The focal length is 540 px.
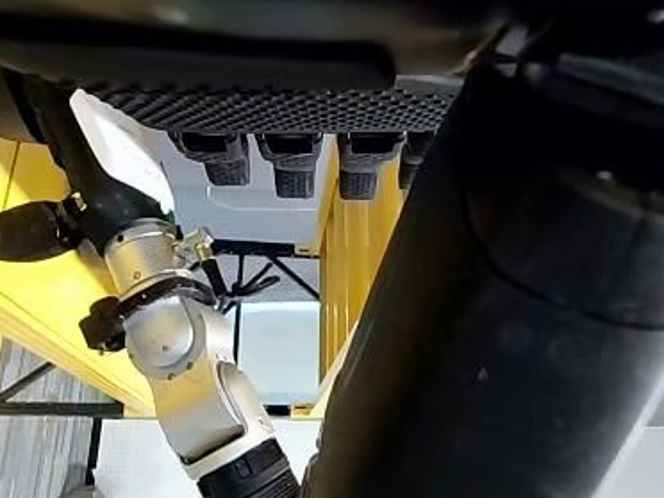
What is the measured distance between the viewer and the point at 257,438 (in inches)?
12.42

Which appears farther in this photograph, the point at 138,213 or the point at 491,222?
the point at 138,213

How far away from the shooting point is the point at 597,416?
0.062 meters

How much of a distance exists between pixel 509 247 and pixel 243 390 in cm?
29.0

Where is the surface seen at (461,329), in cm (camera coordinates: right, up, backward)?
(1.5, -0.9, -6.1)

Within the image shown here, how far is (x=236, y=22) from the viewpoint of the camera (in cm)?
5.3

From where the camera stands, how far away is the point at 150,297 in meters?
0.328

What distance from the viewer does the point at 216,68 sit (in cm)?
6.0

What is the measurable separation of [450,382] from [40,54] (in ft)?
0.196

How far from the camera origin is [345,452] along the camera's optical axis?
7.6 cm

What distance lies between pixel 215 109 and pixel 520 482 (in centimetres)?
6.8

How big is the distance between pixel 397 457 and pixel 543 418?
0.019 m

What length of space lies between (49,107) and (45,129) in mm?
15

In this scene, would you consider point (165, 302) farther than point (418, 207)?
Yes

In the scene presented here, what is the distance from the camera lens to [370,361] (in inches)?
2.80

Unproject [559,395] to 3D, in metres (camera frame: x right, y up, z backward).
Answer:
(0.026, -0.017, -0.061)

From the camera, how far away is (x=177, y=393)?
32.0cm

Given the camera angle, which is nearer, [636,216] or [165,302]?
[636,216]

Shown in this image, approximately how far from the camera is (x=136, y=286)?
335mm

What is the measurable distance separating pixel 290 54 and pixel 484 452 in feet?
0.171

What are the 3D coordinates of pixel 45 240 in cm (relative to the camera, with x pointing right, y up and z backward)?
(-18.4, 0.5, -35.0)
